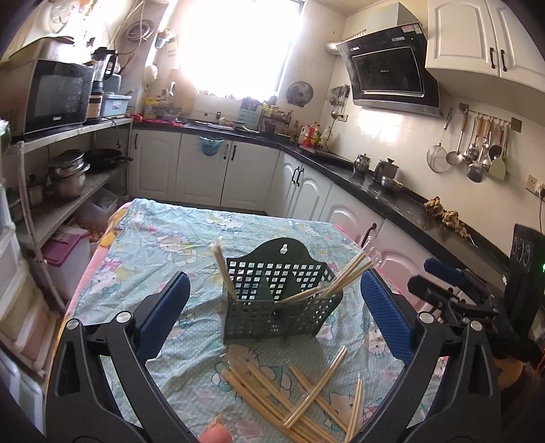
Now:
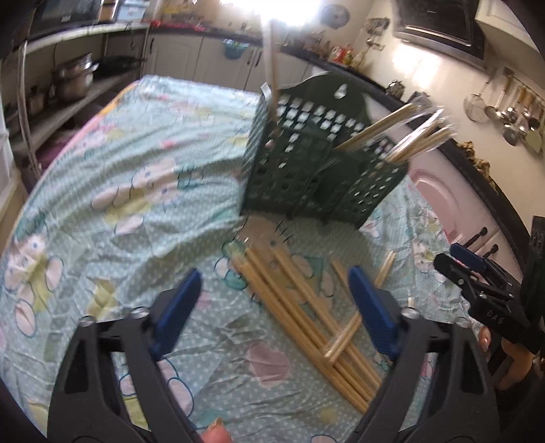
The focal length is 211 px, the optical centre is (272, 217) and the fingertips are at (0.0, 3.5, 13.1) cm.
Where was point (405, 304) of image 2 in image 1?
[354, 386]
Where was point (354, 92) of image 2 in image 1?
[295, 247]
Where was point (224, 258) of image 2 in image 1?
[216, 373]
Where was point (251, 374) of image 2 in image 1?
[239, 434]
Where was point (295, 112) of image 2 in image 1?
[251, 271]
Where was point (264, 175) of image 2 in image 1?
[235, 318]
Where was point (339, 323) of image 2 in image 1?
[294, 405]
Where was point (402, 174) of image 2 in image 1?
[338, 300]
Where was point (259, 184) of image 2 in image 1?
[233, 323]
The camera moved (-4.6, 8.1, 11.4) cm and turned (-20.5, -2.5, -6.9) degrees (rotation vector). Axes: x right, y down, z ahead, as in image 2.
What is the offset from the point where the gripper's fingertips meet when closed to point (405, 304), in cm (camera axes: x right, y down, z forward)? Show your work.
Same point in image 1: (354, 386)
Lens distortion: too large to triangulate
Depth ≈ 20.7 cm
Right of the camera ≈ 16.7 cm
Down from the camera ≈ 11.0 cm
Offset = (right, down, depth) - fingertips = (16.7, 11.0, 20.7) - (0.0, 3.5, 13.1) = (16.7, 7.5, 7.6) cm
If I closed now, would that point be between the fingertips? no
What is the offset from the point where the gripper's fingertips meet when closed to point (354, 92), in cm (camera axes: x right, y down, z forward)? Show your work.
Same point in image 1: (295, 247)
Lens distortion: too large to triangulate
Depth ≈ 20.1 cm
Right of the camera ≈ 9.6 cm
Down from the camera ≈ -14.5 cm
Offset = (right, down, depth) - fingertips = (9.6, -14.5, 20.1) - (0.0, 3.5, 13.1) = (9.6, -18.0, 7.0) cm
If I closed now, would that point be between the fingertips? no
